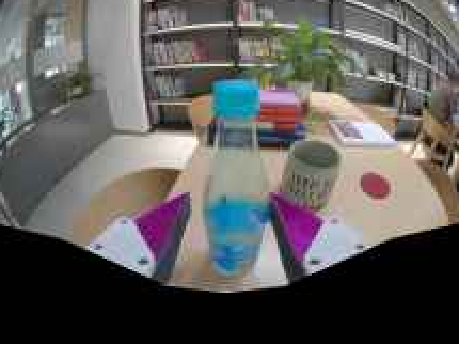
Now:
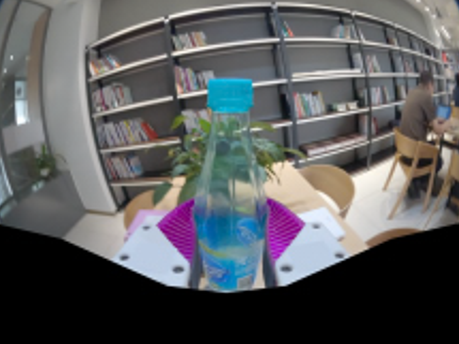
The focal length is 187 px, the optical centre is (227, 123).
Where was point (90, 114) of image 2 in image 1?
[141, 33]
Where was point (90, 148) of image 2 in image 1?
[136, 65]
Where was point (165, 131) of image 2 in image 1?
[217, 55]
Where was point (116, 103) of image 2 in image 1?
[171, 23]
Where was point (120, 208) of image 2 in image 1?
[154, 128]
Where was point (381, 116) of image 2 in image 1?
[412, 98]
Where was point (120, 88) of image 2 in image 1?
[177, 11]
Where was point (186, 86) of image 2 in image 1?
[247, 16]
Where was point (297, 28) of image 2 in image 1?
out of view
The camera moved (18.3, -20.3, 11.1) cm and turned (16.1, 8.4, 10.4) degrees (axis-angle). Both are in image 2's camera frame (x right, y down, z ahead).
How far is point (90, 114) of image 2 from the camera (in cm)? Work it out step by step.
Match in image 1: (141, 33)
Lens distortion: too large to triangulate
Estimated depth ~ 171.4 cm
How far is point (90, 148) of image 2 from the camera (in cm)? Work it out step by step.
Match in image 1: (136, 65)
Lens distortion: too large to triangulate
Estimated depth ~ 168.3 cm
